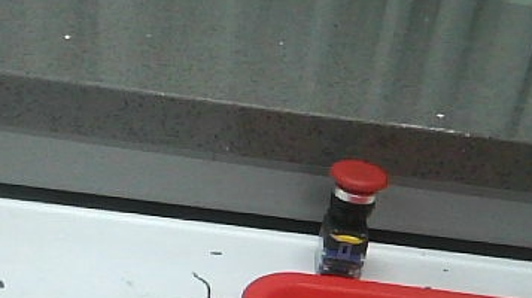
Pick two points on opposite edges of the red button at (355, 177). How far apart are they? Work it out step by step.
Physical span ≈ 3.5 cm
Opposite edges: (333, 177), (386, 177)
Span in pixels = 386 - 333 = 53 px
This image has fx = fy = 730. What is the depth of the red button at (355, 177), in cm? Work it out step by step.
Distance from the camera = focal length · physical span / span in pixels = 730 · 3.5 / 53 = 48.2 cm
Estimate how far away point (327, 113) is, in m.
0.516
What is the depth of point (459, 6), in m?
1.033
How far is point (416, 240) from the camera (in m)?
0.565
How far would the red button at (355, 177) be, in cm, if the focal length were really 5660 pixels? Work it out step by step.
Distance from the camera = focal length · physical span / span in pixels = 5660 · 3.5 / 53 = 373.8 cm
